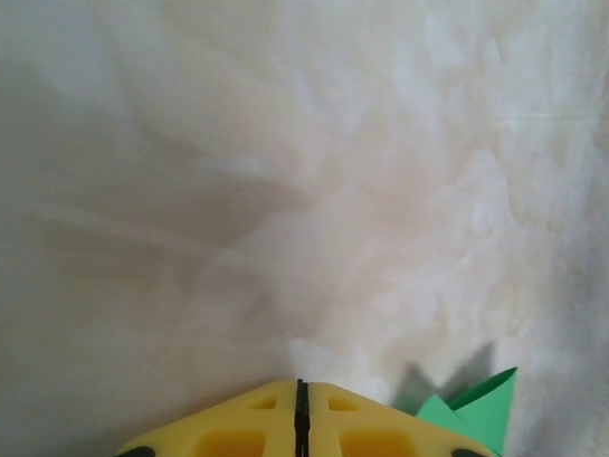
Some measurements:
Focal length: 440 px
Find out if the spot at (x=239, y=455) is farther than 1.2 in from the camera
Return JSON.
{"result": true}
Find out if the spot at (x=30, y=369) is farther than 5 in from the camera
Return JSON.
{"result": false}
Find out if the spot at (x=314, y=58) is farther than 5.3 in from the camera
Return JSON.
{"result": false}
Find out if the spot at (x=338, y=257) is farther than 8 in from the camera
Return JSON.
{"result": false}
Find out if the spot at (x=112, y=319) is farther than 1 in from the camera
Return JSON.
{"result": true}
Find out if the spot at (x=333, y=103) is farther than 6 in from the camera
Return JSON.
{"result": false}
